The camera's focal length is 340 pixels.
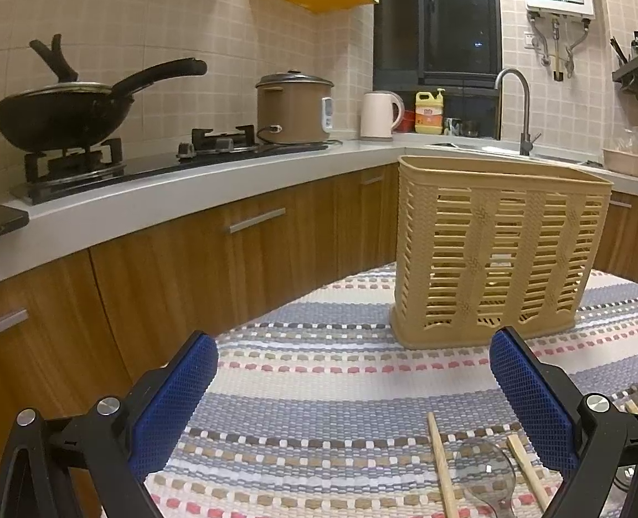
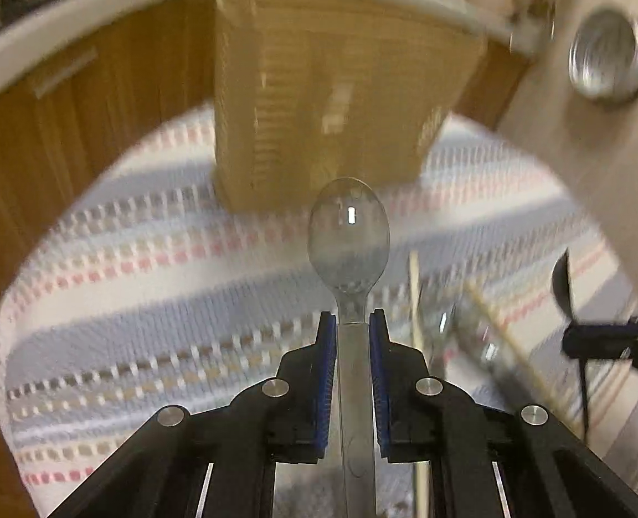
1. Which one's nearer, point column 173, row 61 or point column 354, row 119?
It's point column 354, row 119.
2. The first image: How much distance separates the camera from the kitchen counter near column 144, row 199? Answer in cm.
Its depth is about 38.4 centimetres.
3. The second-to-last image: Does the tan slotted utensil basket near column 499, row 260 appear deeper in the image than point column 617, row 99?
no
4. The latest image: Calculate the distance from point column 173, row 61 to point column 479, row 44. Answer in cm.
71.3 centimetres
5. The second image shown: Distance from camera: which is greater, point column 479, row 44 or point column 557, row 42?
Point column 557, row 42, by depth.
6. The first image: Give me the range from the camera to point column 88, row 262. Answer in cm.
It's roughly 33.8 centimetres from the lens.
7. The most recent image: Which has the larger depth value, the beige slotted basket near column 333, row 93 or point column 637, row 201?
Point column 637, row 201, it's more distant.
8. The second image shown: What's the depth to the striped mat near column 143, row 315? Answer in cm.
I'd say 18.5 centimetres.
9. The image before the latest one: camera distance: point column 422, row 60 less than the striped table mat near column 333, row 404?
no
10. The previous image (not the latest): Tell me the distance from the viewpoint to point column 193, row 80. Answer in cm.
I'd say 99.6 centimetres.
